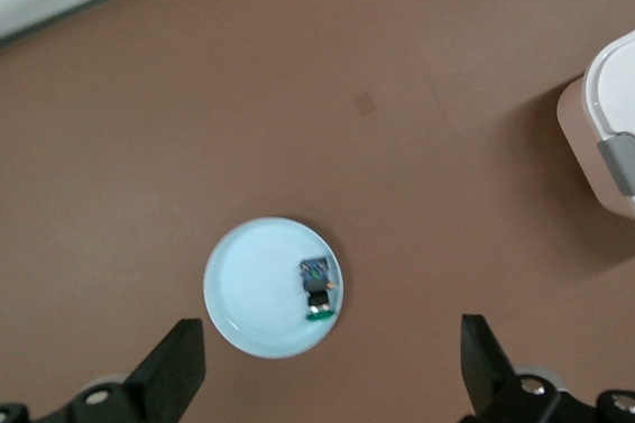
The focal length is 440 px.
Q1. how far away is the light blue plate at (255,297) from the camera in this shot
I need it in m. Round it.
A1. 0.59 m

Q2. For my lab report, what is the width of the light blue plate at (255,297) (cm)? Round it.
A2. 19 cm

